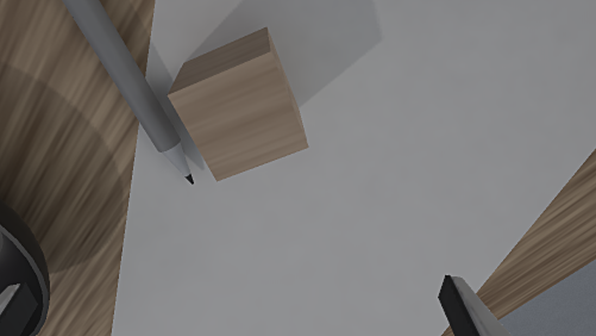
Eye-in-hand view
Q: distance between the marker seen at <118, 61> and the cube seen at <239, 106>, in centimetres? Format: JSON
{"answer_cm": 6.7}

Q: distance between the surface at <151, 60> and the surface at <441, 24>, in centimetres? Format: JSON
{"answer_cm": 14.6}

Q: distance between the surface at <56, 3> and the surface at <126, 229>, in centimetres? Format: JSON
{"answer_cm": 13.6}

